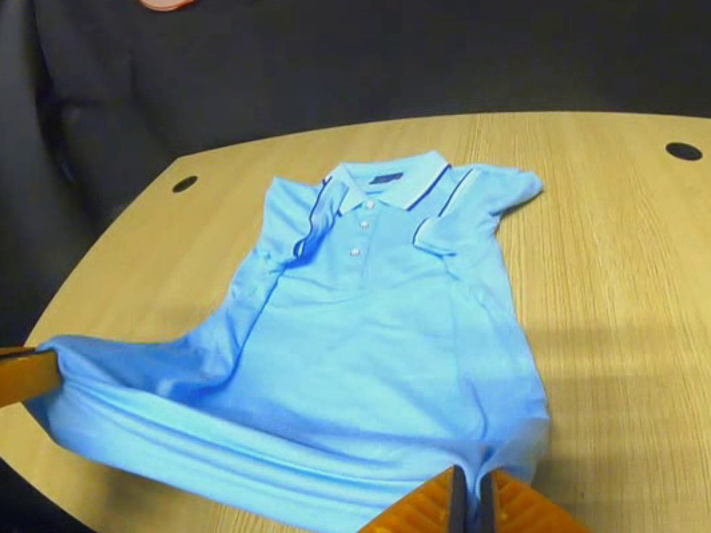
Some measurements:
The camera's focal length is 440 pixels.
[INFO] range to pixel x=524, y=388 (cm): 26.6
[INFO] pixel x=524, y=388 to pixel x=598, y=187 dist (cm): 29.7
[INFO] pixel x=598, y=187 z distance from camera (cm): 42.0
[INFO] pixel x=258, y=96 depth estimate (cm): 72.4
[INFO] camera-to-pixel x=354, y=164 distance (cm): 59.6
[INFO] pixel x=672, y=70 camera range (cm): 44.4
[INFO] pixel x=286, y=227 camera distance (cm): 49.9
